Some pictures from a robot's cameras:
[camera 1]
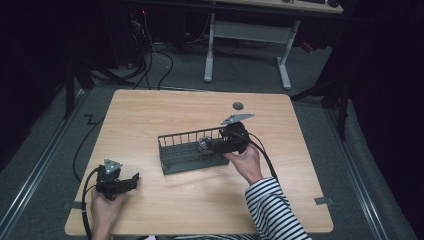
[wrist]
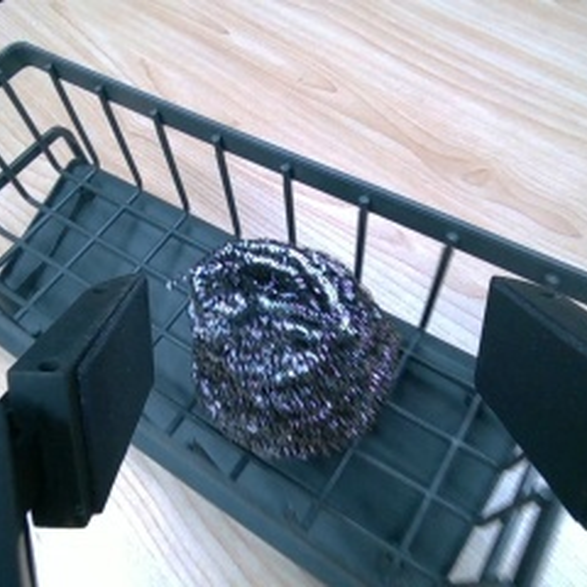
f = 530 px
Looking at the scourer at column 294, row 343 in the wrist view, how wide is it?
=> I'd put it at 0.057 m.
